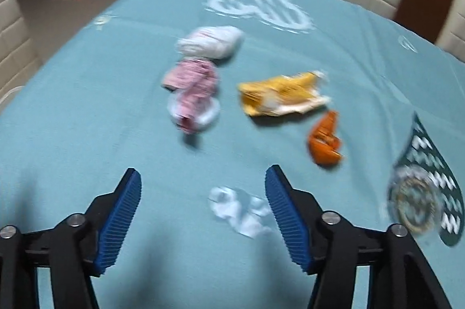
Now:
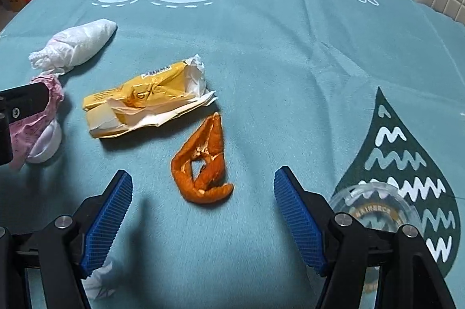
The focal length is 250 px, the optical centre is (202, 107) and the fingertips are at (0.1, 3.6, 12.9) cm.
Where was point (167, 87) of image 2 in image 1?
[303, 88]
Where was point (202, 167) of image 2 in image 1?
[326, 143]
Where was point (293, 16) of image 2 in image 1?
[362, 52]
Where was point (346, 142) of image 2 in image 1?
[397, 142]
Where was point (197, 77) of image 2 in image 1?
[318, 86]
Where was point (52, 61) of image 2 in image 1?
[203, 51]
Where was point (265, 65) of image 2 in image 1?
[349, 85]
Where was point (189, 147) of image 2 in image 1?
[315, 130]
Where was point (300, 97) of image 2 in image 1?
[371, 110]
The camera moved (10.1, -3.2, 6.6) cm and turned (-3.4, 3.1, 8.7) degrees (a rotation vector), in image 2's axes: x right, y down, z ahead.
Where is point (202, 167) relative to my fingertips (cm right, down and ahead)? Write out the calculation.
In image 1: (326, 143)
Lens distortion: too large to triangulate
Depth: about 13.7 cm
Right of the camera = (x - centre x) * depth / focal length = (202 - 202) * 13.7 / 250 = 0.0 cm
Down from the camera = (y - centre y) * depth / focal length = (167 - 107) * 13.7 / 250 = 3.3 cm
From the fingertips = (right, down, depth) - fingertips = (0.0, 3.3, 13.7) - (0.1, 3.6, 12.9) = (-0.1, -0.3, 0.8) cm
Between the fingers? maybe
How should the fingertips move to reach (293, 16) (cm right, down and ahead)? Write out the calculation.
In image 1: (362, 52)
Lens distortion: too large to triangulate
Depth: about 24.1 cm
Right of the camera: about 9.7 cm
Down from the camera: about -9.6 cm
From the fingertips = (right, down, depth) - fingertips = (9.7, -9.6, 24.1) - (0.1, 3.6, 12.9) = (9.6, -13.2, 11.2) cm
Between the fingers? no
